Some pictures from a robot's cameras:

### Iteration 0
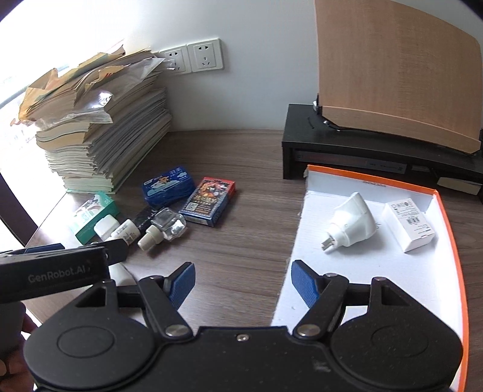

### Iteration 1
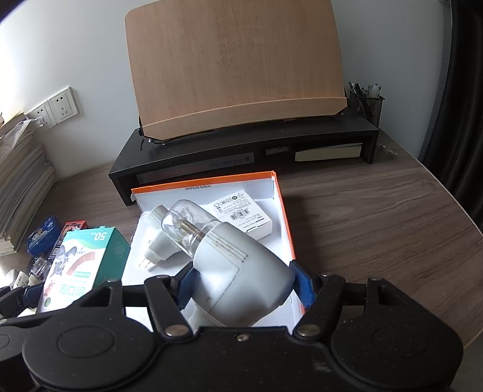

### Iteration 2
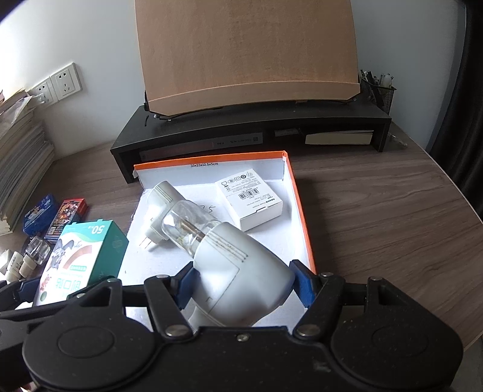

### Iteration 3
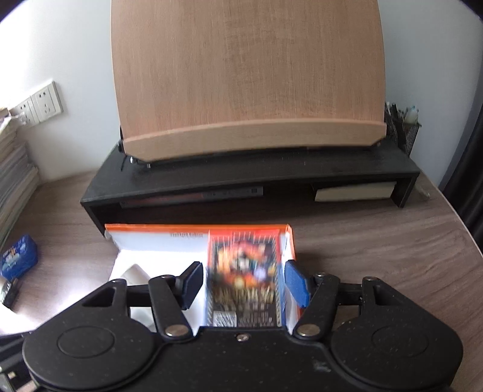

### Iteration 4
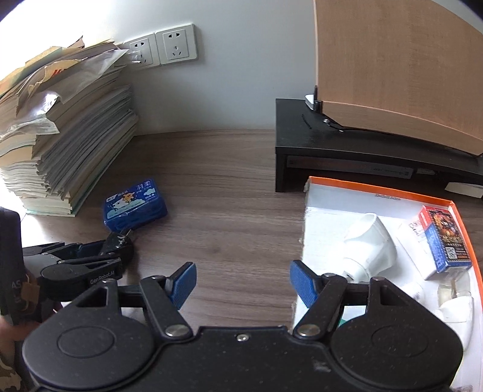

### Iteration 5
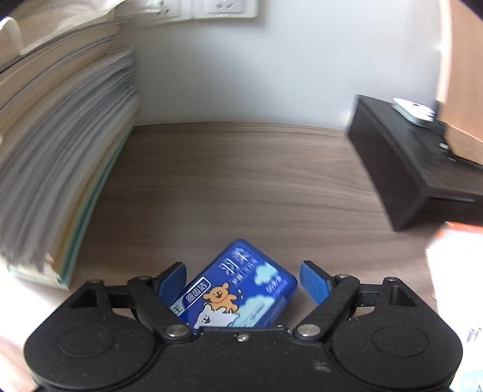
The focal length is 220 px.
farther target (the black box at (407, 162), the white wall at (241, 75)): The white wall.
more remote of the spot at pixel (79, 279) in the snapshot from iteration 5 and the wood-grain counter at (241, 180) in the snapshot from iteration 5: The wood-grain counter at (241, 180) in the snapshot from iteration 5.
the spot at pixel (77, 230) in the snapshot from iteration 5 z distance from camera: 0.191 metres.
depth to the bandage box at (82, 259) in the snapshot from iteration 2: 0.138 metres.
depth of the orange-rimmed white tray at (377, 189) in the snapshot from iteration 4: 0.251 metres.
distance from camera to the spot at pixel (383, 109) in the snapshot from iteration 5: 0.246 metres.
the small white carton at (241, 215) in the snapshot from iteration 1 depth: 0.295 metres.
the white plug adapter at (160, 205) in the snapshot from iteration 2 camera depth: 0.247 metres.
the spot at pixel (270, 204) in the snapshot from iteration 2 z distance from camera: 0.265 metres.
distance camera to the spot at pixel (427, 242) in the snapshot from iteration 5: 0.204 metres.
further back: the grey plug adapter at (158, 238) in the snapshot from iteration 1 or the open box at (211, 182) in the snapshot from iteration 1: The open box.
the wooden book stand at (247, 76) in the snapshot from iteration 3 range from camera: 0.249 metres.
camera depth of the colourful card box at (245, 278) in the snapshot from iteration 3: 0.131 metres.
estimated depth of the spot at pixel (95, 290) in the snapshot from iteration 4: 0.072 metres.
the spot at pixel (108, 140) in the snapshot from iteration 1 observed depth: 0.499 metres.
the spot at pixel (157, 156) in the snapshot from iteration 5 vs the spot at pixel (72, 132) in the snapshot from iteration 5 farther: The spot at pixel (157, 156) in the snapshot from iteration 5.
